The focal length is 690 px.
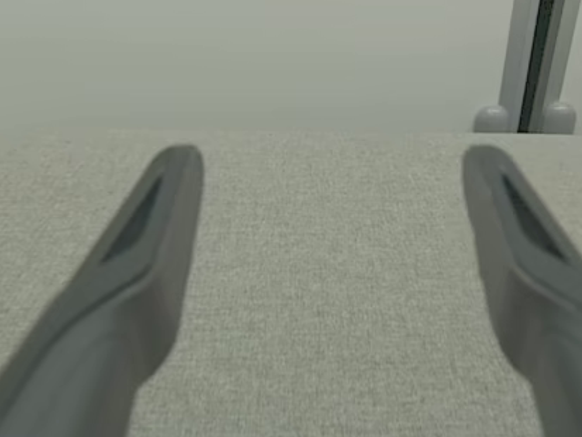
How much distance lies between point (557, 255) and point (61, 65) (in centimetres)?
82.1

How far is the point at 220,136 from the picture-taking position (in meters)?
0.476

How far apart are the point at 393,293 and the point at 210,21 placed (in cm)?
55.6

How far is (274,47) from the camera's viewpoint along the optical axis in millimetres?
794

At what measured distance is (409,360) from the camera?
0.276 meters

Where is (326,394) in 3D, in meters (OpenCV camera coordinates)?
(0.014, 0.066, 0.264)

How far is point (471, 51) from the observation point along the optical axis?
0.783 metres

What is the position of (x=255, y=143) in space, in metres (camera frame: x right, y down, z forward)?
(-0.023, -0.052, 0.463)

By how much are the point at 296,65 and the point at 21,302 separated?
1.810 ft

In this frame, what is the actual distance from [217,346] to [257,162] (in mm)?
171

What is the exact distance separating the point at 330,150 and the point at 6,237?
199mm

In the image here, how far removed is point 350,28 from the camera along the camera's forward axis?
2.550 feet

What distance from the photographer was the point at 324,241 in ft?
1.144

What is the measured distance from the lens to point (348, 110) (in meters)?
0.828

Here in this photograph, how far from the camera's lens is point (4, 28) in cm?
80.0

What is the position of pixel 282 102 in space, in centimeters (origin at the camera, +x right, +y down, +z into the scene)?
(-0.9, -14.4, 83.2)

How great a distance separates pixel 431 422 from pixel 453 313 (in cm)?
6.1

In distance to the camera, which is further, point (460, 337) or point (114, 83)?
point (114, 83)

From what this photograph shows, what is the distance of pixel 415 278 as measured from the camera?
32.0 centimetres
